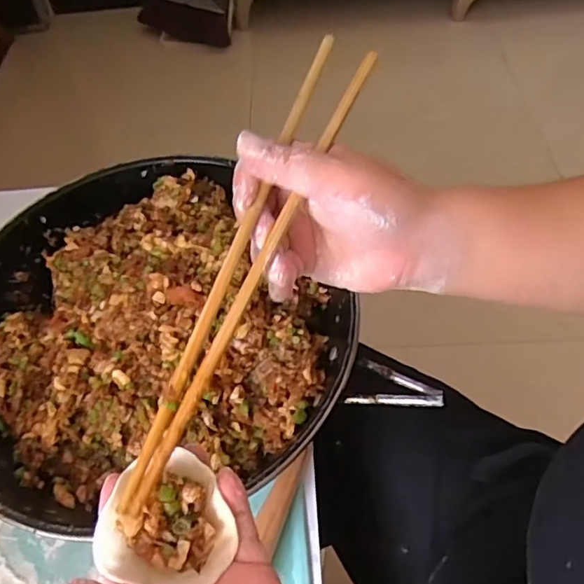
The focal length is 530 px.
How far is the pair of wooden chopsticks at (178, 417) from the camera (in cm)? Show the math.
Edge pixels: (371, 52), (126, 534)
Physical size ≈ 26.8 cm
Size in pixels = √((371 − 126)² + (534 − 52)²) = 541 px
Depth = focal length × physical size ÷ size in pixels = 530 × 26.8 ÷ 541 = 26.3 cm
